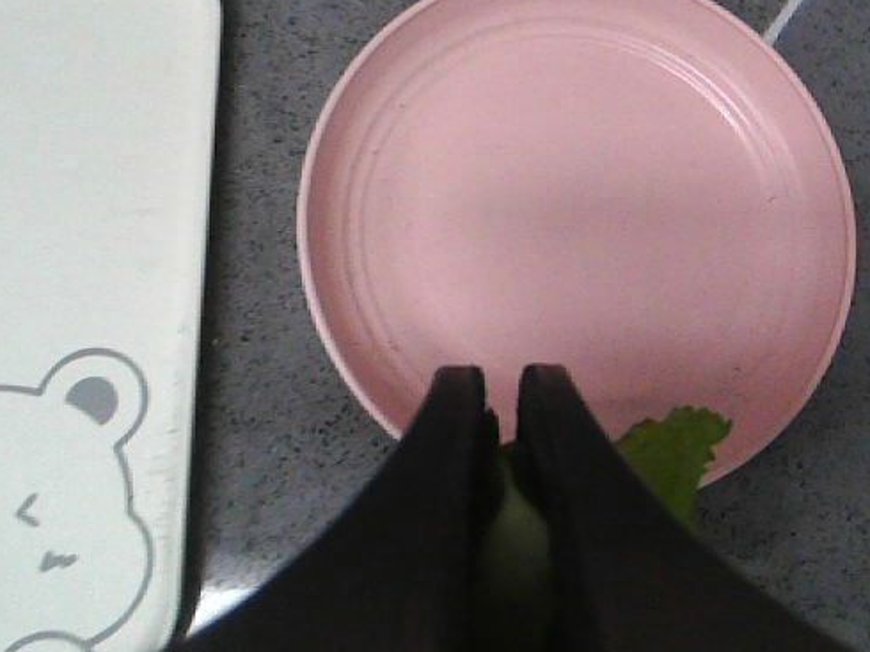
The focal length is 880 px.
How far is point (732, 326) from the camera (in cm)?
33.0
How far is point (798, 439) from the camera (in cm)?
33.1
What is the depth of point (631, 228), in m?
0.338
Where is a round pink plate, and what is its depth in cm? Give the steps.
Pixel: (569, 167)
Opposite edges: (304, 171), (853, 248)
Span in pixels = sqrt((853 - 304)^2 + (248 - 171)^2) = 554 px
True span: about 19.9 cm
Depth = focal length * true span / span in pixels = 880 * 19.9 / 554 = 31.6 cm
